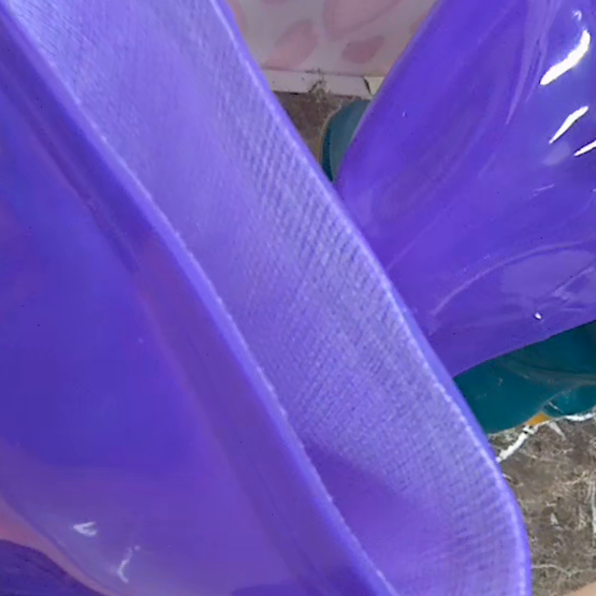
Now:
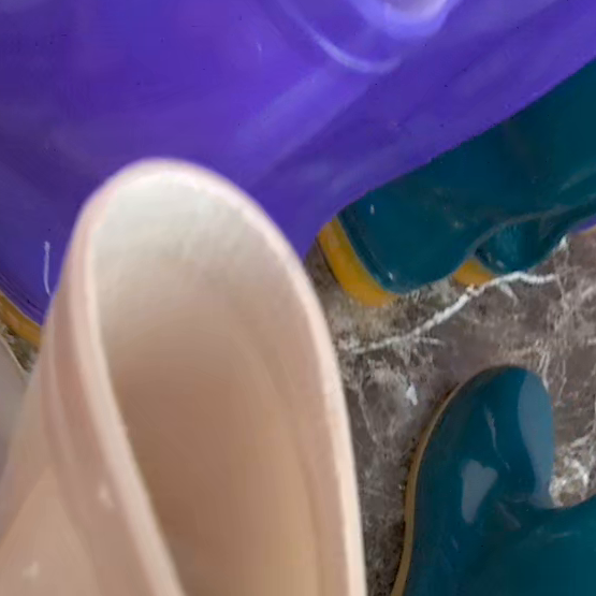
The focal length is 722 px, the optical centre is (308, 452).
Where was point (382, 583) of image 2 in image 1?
out of view
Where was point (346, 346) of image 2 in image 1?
hidden
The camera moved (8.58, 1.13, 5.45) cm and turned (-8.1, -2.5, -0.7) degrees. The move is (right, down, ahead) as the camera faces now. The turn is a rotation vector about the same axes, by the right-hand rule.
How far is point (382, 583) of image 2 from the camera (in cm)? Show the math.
Same point in image 1: out of view, so can't triangulate
Depth by eye ≈ 42.1 cm
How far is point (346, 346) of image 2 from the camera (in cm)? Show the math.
Same point in image 1: hidden, so can't triangulate
Depth by eye ≈ 44.3 cm
